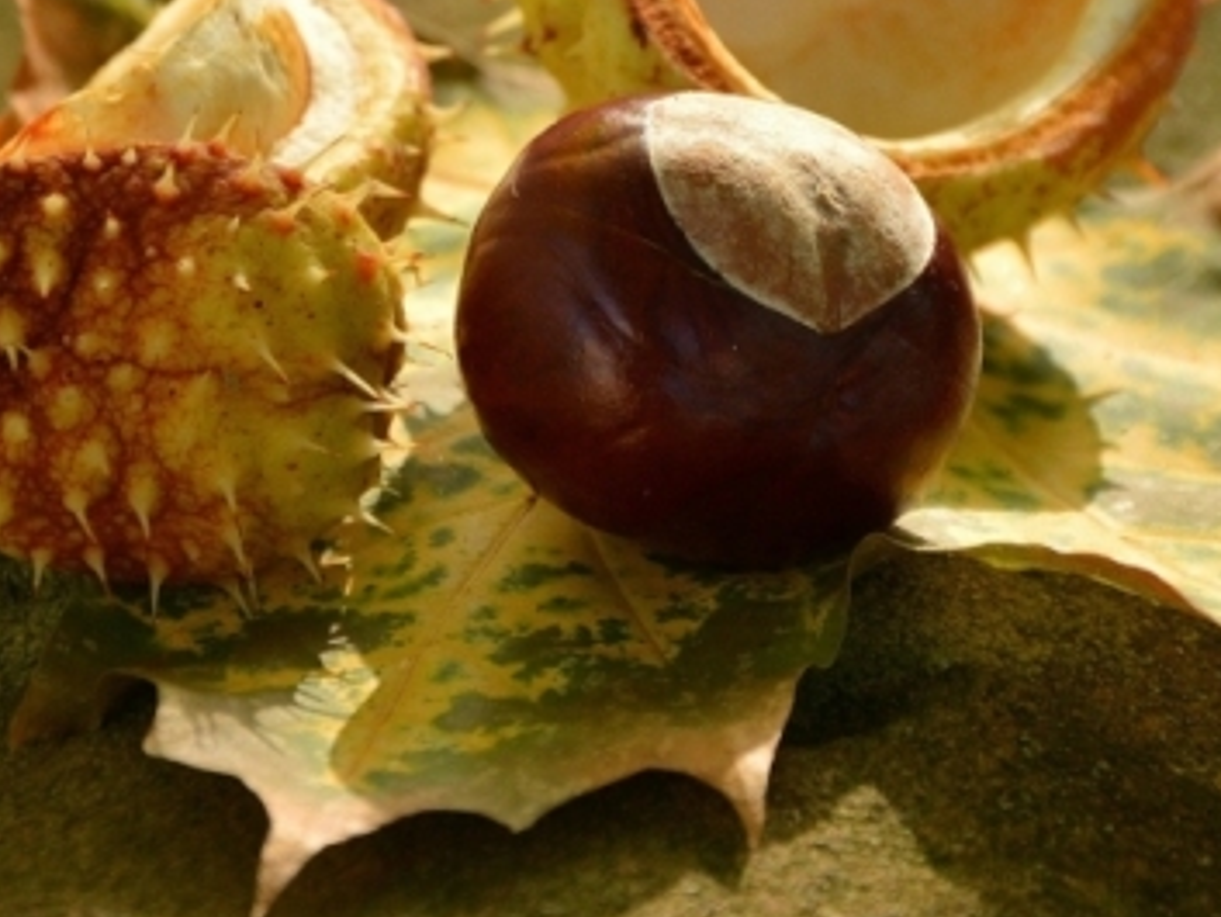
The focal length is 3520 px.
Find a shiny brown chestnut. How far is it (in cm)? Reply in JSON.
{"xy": [714, 330], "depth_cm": 19.6}
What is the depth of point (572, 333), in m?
0.199
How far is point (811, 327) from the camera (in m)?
0.197
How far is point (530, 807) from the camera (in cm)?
18.7
